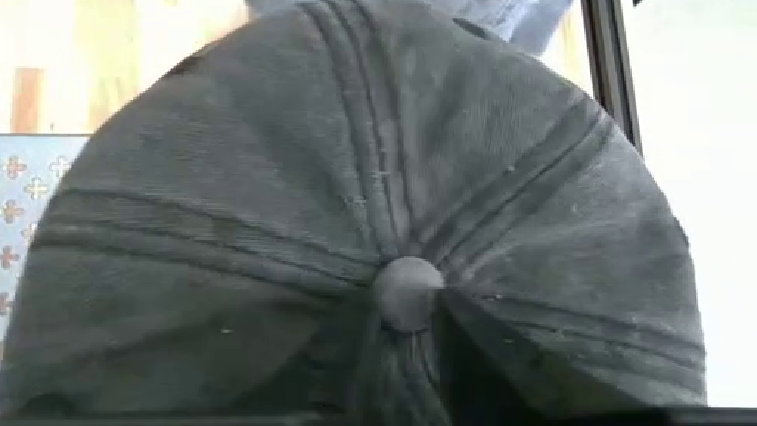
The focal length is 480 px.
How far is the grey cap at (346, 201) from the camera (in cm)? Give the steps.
Real span ≈ 13.2 cm
Opposite edges: (49, 206), (663, 197)
Apparent span = sqrt((663 - 49)^2 + (206 - 197)^2) = 614 px
Distance from the camera = focal length * real span / apparent span = 480 * 13.2 / 614 = 10.3 cm
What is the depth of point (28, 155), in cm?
16.2
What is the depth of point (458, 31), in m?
0.109
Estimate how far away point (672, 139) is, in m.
1.391
